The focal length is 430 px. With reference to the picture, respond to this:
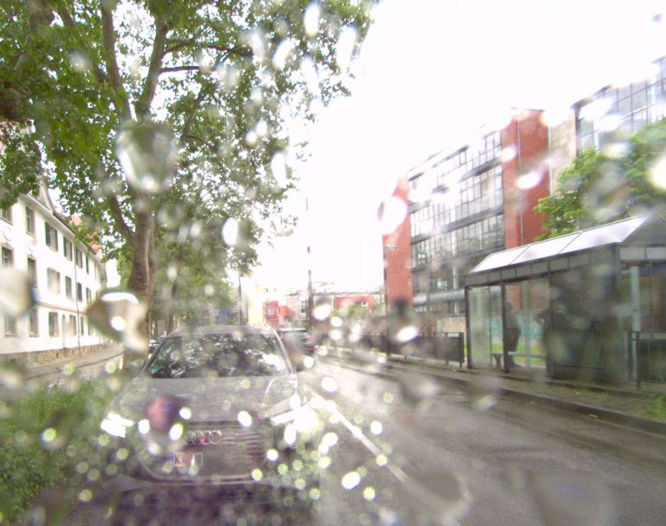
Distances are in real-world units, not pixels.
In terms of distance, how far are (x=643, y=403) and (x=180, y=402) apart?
7.70 m

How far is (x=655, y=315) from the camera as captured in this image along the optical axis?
882cm

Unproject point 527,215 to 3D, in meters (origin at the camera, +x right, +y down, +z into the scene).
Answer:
(14.26, -3.25, 37.55)

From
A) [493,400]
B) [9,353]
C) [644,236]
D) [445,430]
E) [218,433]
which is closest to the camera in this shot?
[218,433]

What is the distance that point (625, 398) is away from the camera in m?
8.18

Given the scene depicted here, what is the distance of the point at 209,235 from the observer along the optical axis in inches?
774

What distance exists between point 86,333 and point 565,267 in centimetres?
3704

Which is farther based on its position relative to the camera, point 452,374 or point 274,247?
point 274,247

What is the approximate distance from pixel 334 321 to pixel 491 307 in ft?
128

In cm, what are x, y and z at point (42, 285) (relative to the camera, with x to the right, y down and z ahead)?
(-1814, 116, 2415)

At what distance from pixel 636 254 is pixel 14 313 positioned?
81.2 feet

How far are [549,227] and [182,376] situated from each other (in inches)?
1236

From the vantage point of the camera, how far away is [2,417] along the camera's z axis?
5.56 metres

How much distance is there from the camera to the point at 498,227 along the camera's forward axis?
38560 mm

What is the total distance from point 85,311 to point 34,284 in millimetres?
12634

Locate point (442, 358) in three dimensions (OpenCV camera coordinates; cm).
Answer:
(316, 297, 1369)

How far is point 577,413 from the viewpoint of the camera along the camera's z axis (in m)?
7.68

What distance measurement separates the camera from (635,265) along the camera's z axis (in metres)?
8.86

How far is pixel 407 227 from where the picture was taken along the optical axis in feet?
164

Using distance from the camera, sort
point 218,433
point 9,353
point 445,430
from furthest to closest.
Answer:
point 9,353 > point 445,430 > point 218,433

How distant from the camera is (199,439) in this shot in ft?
9.25

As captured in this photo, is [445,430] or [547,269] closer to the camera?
[445,430]

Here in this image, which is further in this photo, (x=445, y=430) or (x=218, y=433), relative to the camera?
(x=445, y=430)
